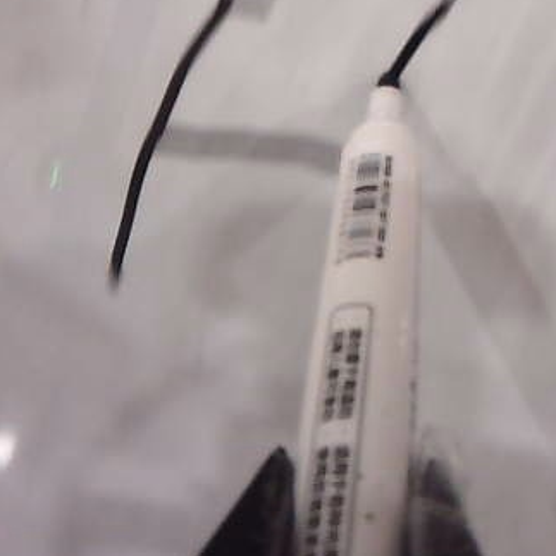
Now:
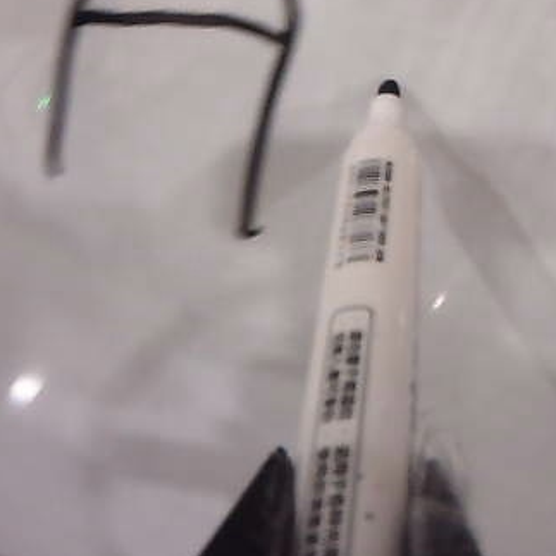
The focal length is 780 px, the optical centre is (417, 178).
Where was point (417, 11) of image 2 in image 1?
[495, 150]
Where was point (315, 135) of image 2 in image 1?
hidden
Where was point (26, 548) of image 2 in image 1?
out of view
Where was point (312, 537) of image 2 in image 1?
on the gripper
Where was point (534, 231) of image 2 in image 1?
out of view
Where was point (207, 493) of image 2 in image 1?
out of view
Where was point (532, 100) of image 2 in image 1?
out of view
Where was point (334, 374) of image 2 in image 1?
on the gripper
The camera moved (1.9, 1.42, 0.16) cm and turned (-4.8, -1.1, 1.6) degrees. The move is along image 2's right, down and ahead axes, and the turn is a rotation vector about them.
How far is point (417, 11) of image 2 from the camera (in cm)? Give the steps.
Same point in image 1: (495, 150)
Lens distortion: small
With the camera's turn undone = (495, 150) rotated by (4.8, 1.1, -1.6) degrees = (509, 82)
Shift in x = 509 - 417 = 92 px
Pixels from centre = 509 - 417 = 92 px
Depth = (focal length * move right - pixels from centre * move ahead) / shift = (780 * 1.9 - 92 * 0.16) / 92 = (1482 - 14.72) / 92 = 1467.28 / 92 = 15.9 cm
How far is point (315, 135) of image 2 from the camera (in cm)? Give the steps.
Same point in image 1: hidden, so can't triangulate
Depth ~ 17.6 cm
